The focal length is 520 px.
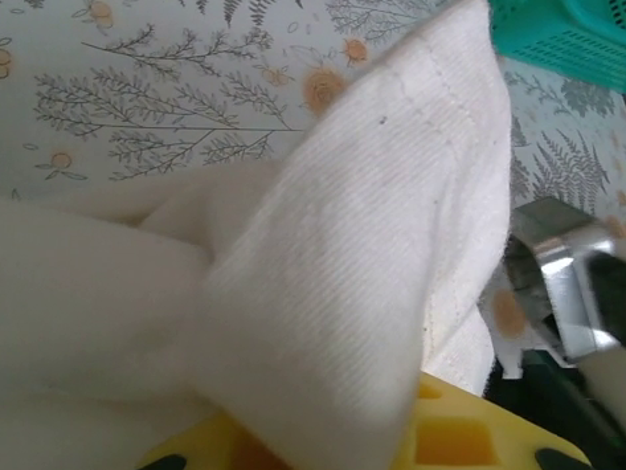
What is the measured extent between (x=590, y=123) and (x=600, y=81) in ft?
0.196

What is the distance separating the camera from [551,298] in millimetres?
148

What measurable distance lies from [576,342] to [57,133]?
0.816ft

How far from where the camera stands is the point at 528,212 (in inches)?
6.40

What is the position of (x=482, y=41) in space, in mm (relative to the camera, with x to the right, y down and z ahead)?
(23, -26, 67)

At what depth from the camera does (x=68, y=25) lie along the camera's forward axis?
0.911 feet

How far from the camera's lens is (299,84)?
352 millimetres

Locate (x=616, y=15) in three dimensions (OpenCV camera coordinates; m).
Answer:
(0.405, -0.294, 0.642)

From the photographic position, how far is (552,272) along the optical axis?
14.2 centimetres

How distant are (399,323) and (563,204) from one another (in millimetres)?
125

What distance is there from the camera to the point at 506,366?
38.9 cm

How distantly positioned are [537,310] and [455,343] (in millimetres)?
79

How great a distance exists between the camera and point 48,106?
26.3cm

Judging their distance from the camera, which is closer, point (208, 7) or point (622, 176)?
point (208, 7)

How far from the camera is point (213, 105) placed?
0.313 m

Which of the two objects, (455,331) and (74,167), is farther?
(74,167)

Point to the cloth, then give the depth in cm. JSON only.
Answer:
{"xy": [372, 219], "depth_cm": 5.9}

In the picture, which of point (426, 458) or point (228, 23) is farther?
point (228, 23)
